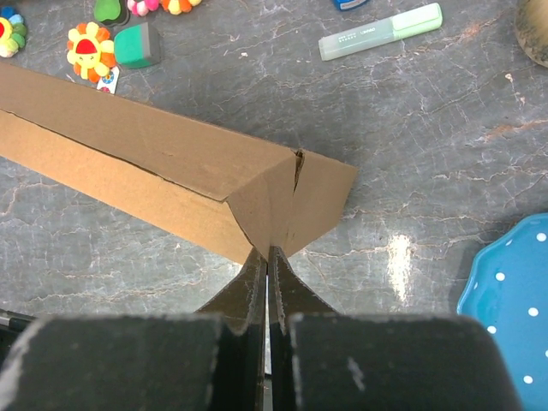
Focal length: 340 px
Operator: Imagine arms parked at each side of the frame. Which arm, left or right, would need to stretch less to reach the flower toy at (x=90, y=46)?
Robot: left
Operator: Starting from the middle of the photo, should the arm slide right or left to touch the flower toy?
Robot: left
